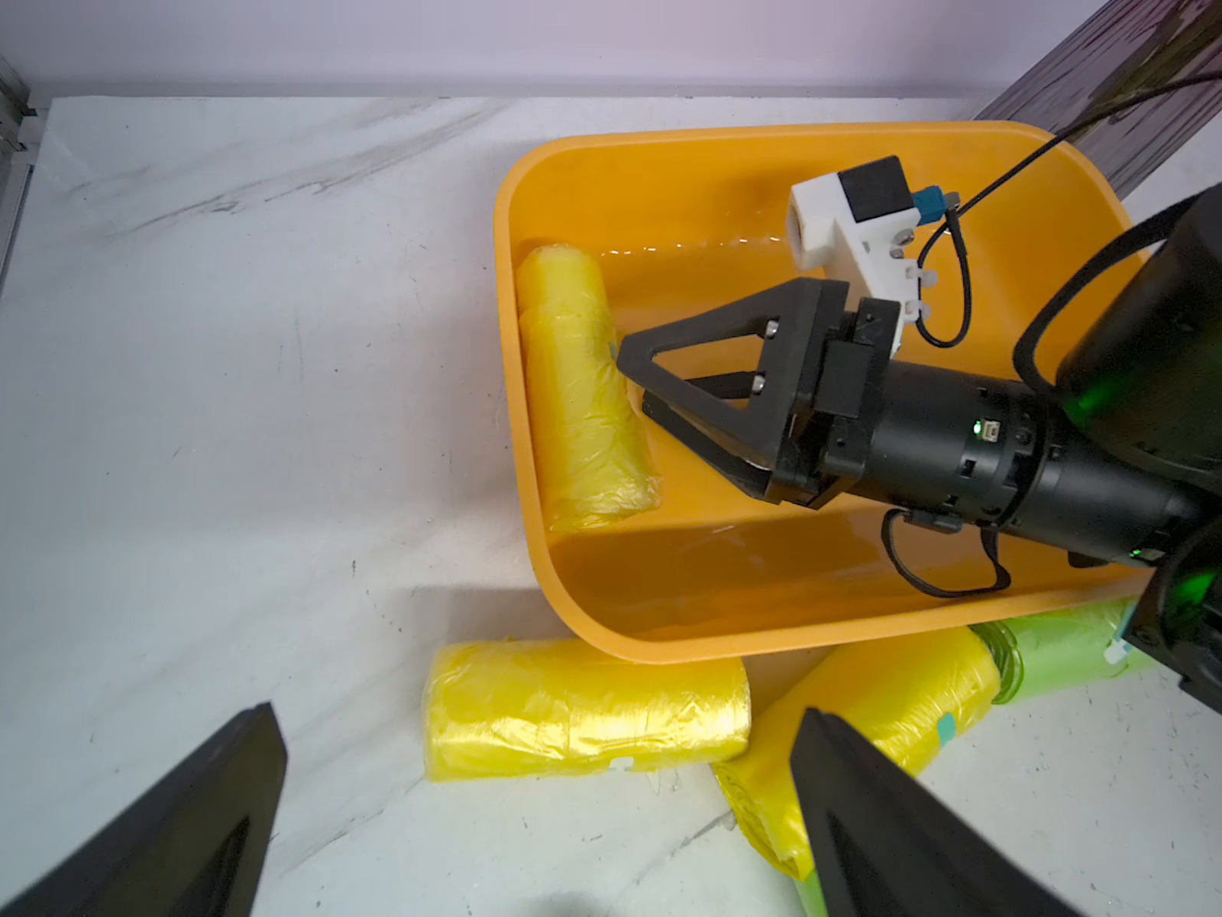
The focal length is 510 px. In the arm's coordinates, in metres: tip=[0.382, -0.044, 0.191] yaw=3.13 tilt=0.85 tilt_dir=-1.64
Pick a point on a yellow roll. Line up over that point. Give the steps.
Yellow roll: at (535, 708)
Going straight down, the gripper lands at: (539, 705)
Gap right in the image ~ -0.001 m
Gap up in the image ~ -0.002 m
Image right, in the arm's axes = (cos(yaw), sin(yaw)) = (cos(3.13), sin(3.13)) = (-1.000, 0.012)
Image up, in the arm's axes = (-sin(yaw), cos(yaw)) = (-0.012, -1.000)
Move = gap right * image right + gap up * image up = -0.001 * (-1.000, 0.012) + (-0.002) * (-0.012, -1.000) = (0.001, 0.002) m
New position = tip + move = (0.382, -0.044) + (0.001, 0.002) = (0.383, -0.042) m
Length of the move = sqrt(0.001**2 + 0.002**2) = 0.002 m
Lined up before moving (within 0.02 m)? 0.002 < 0.02, so yes
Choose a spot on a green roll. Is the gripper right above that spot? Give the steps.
Green roll: at (1055, 651)
Going straight down, the gripper lands at: (539, 705)
Gap right in the image ~ 0.232 m
Gap up in the image ~ 0.019 m
Image right, in the arm's axes = (cos(yaw), sin(yaw)) = (cos(3.13), sin(3.13)) = (-1.000, 0.012)
Image up, in the arm's axes = (-sin(yaw), cos(yaw)) = (-0.012, -1.000)
Move = gap right * image right + gap up * image up = 0.232 * (-1.000, 0.012) + 0.019 * (-0.012, -1.000) = (-0.232, -0.016) m
New position = tip + move = (0.382, -0.044) + (-0.232, -0.016) = (0.150, -0.060) m
Length of the move = sqrt((-0.232)**2 + (-0.016)**2) = 0.233 m
Lined up (within 0.02 m)? 0.233 >= 0.02, so no
